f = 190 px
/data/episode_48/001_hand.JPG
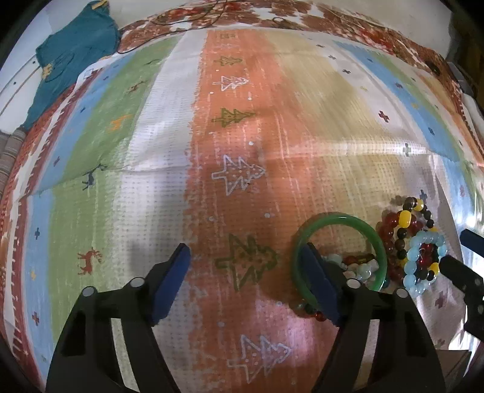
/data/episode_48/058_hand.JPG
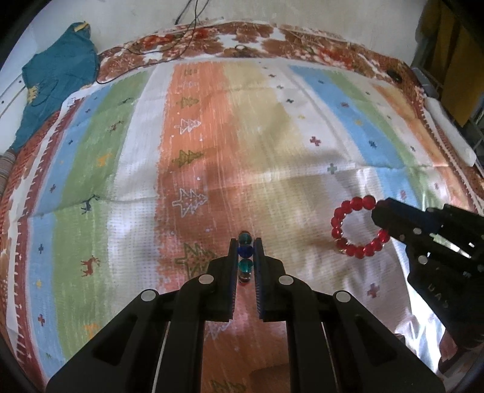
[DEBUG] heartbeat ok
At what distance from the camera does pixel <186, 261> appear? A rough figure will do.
0.18 metres
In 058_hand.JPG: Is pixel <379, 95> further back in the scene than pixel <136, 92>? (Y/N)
Y
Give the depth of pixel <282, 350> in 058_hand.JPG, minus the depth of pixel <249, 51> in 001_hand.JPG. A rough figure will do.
-0.10 metres
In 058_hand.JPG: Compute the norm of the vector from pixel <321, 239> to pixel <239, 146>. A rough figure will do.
0.16 metres
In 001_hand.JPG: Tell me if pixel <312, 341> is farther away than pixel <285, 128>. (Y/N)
N
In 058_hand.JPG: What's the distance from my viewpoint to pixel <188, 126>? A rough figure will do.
0.26 metres
